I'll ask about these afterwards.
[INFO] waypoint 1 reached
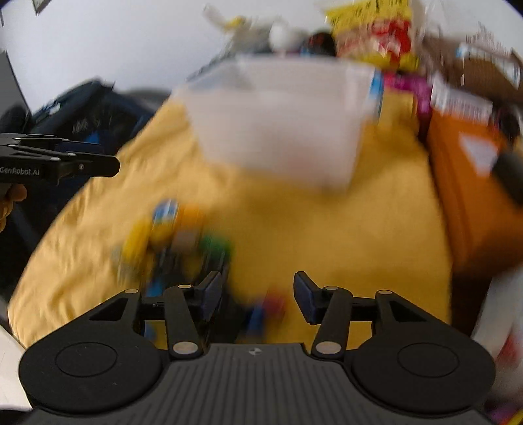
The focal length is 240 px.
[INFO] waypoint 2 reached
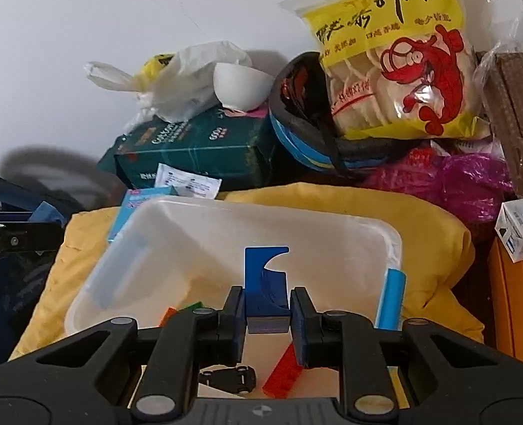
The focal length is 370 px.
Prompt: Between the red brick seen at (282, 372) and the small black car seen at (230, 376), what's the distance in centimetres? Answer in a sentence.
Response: The estimated distance from the small black car seen at (230, 376) to the red brick seen at (282, 372) is 5.6 centimetres.

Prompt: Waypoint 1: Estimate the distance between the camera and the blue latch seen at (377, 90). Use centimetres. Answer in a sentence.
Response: The distance from the camera to the blue latch seen at (377, 90) is 23.2 centimetres.

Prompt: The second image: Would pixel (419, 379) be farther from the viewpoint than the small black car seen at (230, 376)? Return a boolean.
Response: False

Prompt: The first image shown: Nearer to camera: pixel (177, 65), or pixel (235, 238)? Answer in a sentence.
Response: Between pixel (177, 65) and pixel (235, 238), the lens is nearest to pixel (235, 238).

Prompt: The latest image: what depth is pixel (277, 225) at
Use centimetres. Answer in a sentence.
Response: From where the picture was taken, pixel (277, 225) is about 36.1 centimetres away.

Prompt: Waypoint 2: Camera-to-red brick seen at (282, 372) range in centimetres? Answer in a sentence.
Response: As far as I can tell, the red brick seen at (282, 372) is 36.2 centimetres from the camera.

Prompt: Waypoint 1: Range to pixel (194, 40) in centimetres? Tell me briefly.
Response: The camera sees pixel (194, 40) at a depth of 69.5 centimetres.

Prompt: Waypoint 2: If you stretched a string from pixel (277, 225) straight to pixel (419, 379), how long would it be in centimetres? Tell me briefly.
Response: The straight-line distance between pixel (277, 225) and pixel (419, 379) is 29.2 centimetres.

